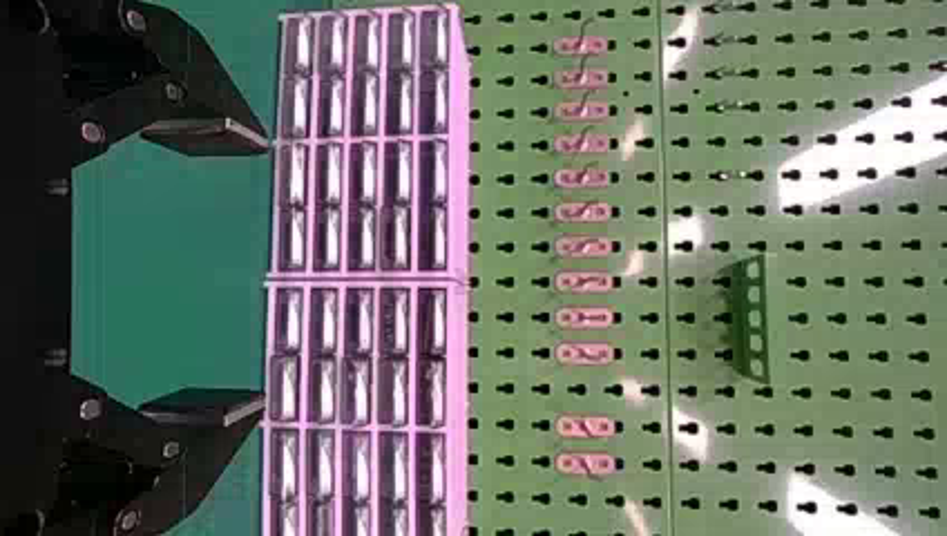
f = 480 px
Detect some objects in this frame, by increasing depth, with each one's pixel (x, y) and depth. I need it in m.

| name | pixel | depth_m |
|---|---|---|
| pink drawer organizer | [365, 425] | 0.532 |
| pink pegboard hook | [590, 465] | 0.651 |
| pink pegboard hook | [566, 425] | 0.660 |
| pink pegboard hook | [572, 353] | 0.668 |
| pink pegboard hook | [579, 318] | 0.673 |
| pink pegboard hook | [581, 282] | 0.677 |
| pink pegboard hook | [581, 246] | 0.682 |
| pink pegboard hook | [588, 211] | 0.685 |
| pink pegboard hook | [588, 177] | 0.690 |
| pink pegboard hook | [586, 141] | 0.694 |
| pink pegboard hook | [584, 110] | 0.697 |
| pink pegboard hook | [570, 79] | 0.704 |
| pink pegboard hook | [581, 45] | 0.707 |

